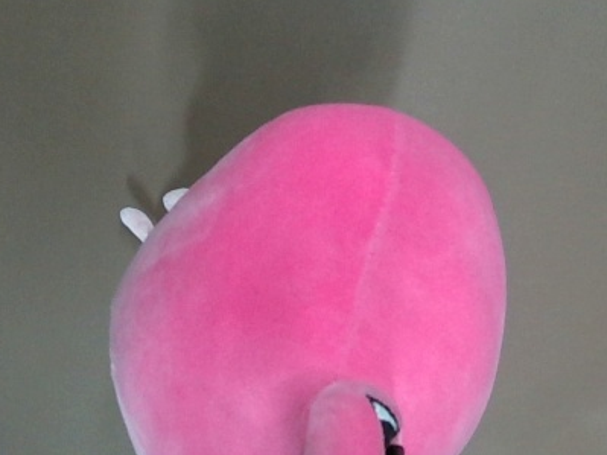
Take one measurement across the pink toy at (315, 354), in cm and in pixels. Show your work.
Physical size ~ 12.6 cm
Edge pixels: (136, 257), (468, 438)
Apparent size = sqrt((468 - 136)**2 + (438 - 257)**2) = 378 px
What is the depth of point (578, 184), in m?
0.510
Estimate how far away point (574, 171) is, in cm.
50.4
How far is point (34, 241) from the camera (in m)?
0.454
